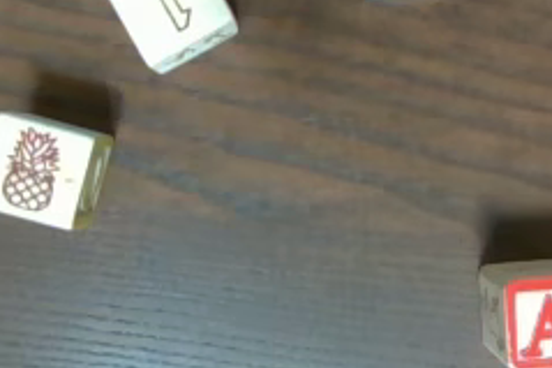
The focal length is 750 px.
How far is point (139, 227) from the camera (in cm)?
25.8
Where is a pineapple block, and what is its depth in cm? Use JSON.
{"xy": [40, 184], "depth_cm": 22.6}
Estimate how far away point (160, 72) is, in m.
0.247
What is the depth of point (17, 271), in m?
0.256
